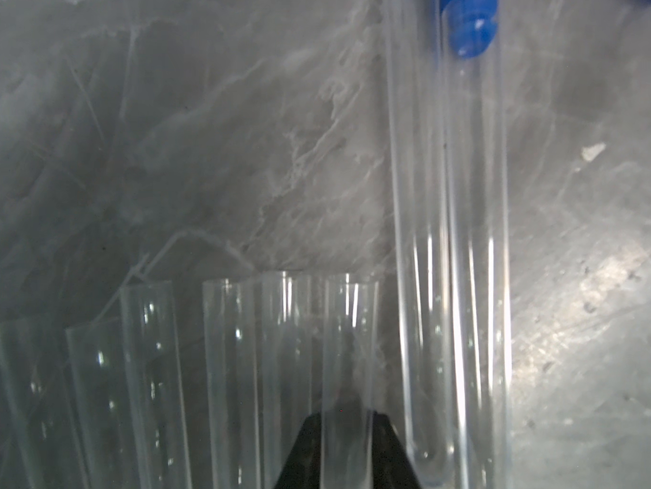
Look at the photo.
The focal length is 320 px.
Distance (the point at [504, 354], the open tube at [348, 338]) ... 5 cm
the open tube at [348, 338] depth estimate ... 10 cm
depth to the point at [362, 474] ... 10 cm
viewer distance to the point at [472, 321] ... 9 cm
